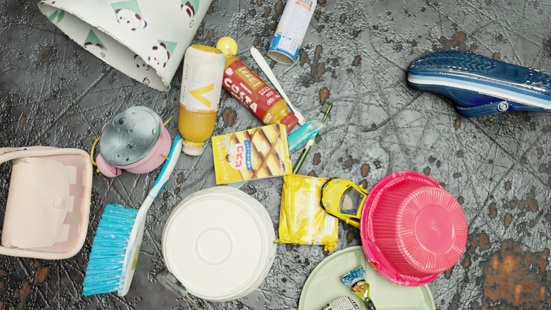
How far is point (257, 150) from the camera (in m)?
0.674
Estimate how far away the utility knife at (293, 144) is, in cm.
71.7
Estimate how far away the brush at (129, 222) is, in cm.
70.9
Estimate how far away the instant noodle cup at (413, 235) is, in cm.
63.5
